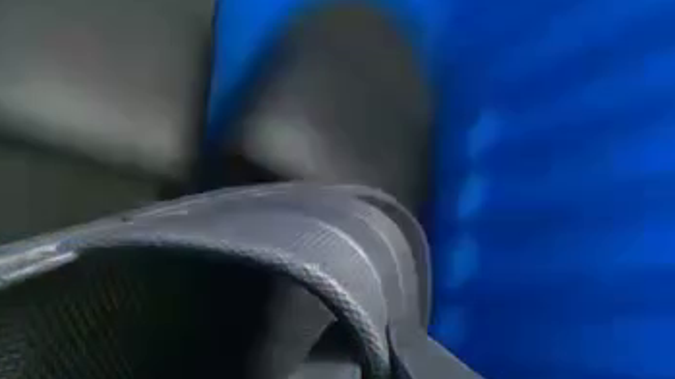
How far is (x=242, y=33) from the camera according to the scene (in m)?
0.326

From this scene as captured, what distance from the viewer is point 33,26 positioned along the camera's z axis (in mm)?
236

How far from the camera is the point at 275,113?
26.3cm

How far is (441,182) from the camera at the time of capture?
12.46 inches

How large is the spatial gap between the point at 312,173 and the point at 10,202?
11.5 centimetres

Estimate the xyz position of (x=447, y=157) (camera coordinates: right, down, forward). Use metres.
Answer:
(0.055, -0.016, 0.322)

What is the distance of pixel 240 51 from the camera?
0.322 metres

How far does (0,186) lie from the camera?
22.4 centimetres

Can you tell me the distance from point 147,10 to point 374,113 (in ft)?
0.350

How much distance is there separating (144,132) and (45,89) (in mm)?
37

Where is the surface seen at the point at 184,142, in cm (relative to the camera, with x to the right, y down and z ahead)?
(-6.0, -1.8, 24.6)

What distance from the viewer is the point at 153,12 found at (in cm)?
26.0

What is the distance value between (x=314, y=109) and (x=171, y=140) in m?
0.064

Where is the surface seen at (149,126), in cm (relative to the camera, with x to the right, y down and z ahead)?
(-7.2, -2.4, 23.9)

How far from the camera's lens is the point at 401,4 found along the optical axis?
1.219 ft

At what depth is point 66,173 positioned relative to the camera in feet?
0.751
